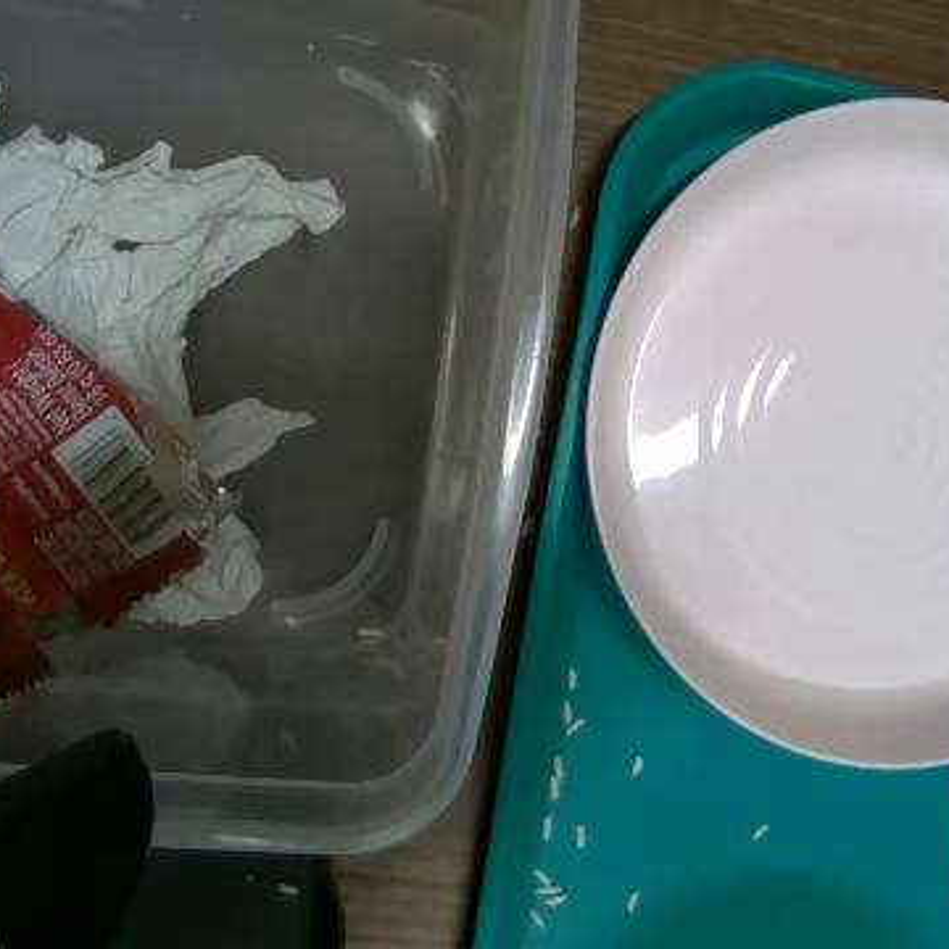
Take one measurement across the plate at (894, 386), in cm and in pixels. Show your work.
Physical span ≈ 19.1 cm
Opposite edges: (896, 101), (896, 765)
Span in pixels = 765 − 101 = 664 px
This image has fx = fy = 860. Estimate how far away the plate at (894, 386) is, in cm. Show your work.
Depth = focal length × physical span / span in pixels = 860 × 19.1 / 664 = 24.7 cm
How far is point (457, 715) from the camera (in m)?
0.142
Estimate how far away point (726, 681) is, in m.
0.243
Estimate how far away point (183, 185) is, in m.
0.198
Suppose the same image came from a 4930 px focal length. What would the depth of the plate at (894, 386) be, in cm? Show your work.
Depth = focal length × physical span / span in pixels = 4930 × 19.1 / 664 = 141.8 cm
